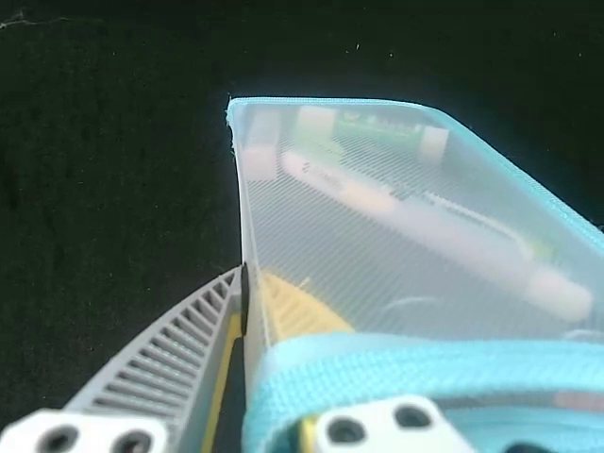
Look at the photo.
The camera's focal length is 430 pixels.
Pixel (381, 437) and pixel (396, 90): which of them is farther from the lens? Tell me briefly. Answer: Pixel (396, 90) is the farther one.
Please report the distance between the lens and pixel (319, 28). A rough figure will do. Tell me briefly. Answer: Close to 333 millimetres.
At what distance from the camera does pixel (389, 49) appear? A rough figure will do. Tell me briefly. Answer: It's roughly 328 millimetres from the lens.
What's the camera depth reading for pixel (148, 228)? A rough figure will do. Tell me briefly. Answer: Looks like 308 millimetres.
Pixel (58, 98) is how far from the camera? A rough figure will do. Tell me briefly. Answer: I'd estimate 331 millimetres.
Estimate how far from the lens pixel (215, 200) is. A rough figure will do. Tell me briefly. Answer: Estimated at 312 millimetres.
